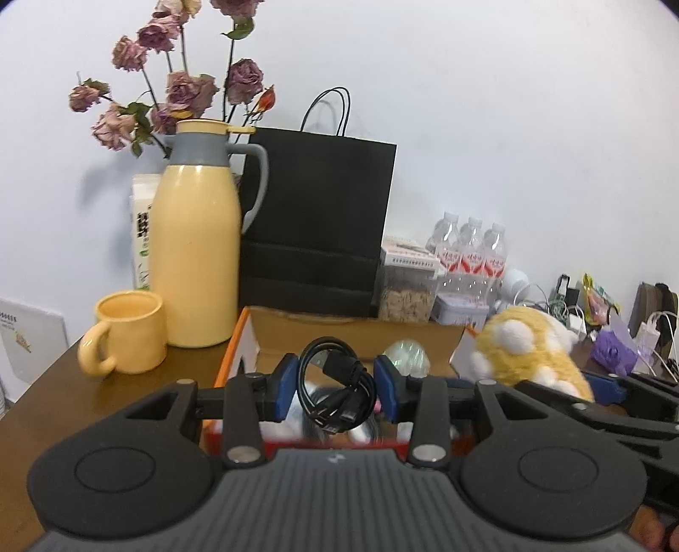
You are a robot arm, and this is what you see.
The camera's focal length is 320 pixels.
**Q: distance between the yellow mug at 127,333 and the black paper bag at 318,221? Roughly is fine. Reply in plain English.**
35 cm or so.

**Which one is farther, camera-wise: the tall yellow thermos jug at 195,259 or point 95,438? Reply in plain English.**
My answer is the tall yellow thermos jug at 195,259.

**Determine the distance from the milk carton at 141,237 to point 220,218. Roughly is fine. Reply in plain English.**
Straight line: 17 cm.

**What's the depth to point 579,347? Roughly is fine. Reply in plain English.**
59 cm from the camera.

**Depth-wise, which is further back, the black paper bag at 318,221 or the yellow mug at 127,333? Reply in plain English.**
My answer is the black paper bag.

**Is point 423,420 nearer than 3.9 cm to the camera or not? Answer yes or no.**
no

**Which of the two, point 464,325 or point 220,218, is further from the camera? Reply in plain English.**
Point 464,325 is farther.

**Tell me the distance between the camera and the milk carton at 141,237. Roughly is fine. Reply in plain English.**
It's 44 cm away.

